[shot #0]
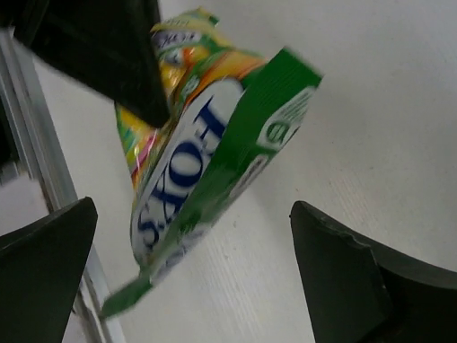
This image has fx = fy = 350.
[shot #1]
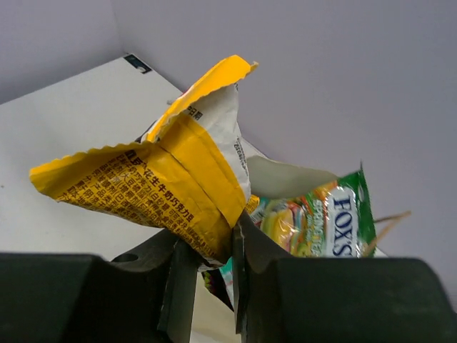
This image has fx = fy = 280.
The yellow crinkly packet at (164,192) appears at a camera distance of 3in.
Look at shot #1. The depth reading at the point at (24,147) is 25in.
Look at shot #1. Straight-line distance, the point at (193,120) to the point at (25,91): 36in.
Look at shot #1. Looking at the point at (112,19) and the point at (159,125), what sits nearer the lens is the point at (159,125).
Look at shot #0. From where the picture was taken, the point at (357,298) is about 3in away.
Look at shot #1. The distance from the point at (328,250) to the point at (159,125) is 10in.
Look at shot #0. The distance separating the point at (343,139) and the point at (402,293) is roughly 11in.
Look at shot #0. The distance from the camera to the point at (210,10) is 15in.
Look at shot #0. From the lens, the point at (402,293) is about 3in away.
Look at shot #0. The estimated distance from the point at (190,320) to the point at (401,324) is 12in.
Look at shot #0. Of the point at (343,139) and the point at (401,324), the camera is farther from the point at (343,139).
